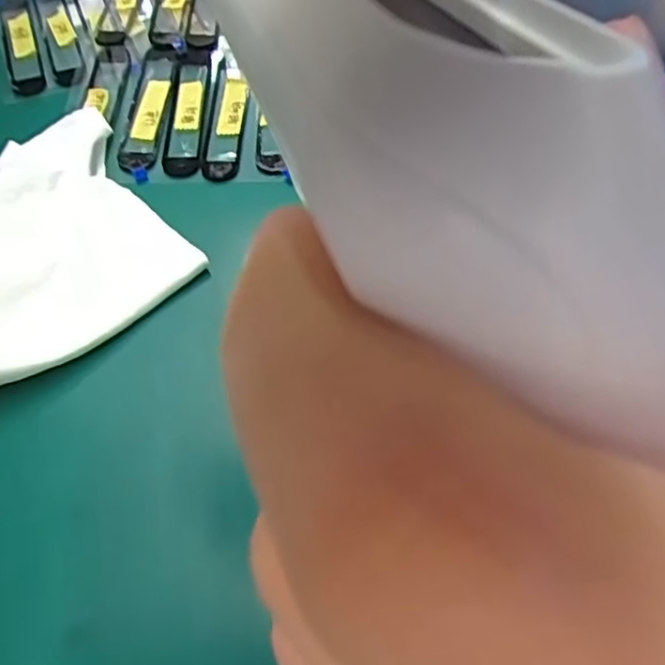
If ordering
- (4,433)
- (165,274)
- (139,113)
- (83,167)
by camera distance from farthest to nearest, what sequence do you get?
(139,113) > (83,167) > (165,274) > (4,433)

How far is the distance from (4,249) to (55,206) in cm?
2.7

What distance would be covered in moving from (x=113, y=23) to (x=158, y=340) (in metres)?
0.18

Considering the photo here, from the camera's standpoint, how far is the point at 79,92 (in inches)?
11.81

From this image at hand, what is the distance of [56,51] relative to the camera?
1.015ft

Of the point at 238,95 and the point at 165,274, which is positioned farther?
the point at 238,95

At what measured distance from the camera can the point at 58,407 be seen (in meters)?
0.21

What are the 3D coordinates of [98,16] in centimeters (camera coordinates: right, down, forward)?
(-11.5, -15.5, 32.5)

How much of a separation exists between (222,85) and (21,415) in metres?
0.17

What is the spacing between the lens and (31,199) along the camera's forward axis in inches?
9.94

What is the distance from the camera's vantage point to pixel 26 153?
0.27 metres

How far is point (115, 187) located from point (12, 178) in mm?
40

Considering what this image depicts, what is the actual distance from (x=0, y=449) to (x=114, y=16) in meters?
0.23

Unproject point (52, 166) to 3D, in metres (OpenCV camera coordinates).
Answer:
(-0.111, -0.066, 0.263)

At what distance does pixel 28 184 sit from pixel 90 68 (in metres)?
0.08

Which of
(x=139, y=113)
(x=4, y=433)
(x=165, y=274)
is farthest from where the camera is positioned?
(x=139, y=113)

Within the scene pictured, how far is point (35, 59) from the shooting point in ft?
1.00

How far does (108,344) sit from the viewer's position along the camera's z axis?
0.23 metres

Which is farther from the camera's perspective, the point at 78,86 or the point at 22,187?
the point at 78,86

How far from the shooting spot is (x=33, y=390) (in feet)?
0.70

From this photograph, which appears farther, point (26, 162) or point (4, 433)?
point (26, 162)

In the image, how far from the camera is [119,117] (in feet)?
0.94

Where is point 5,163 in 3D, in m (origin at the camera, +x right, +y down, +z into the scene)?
(-0.131, -0.067, 0.264)
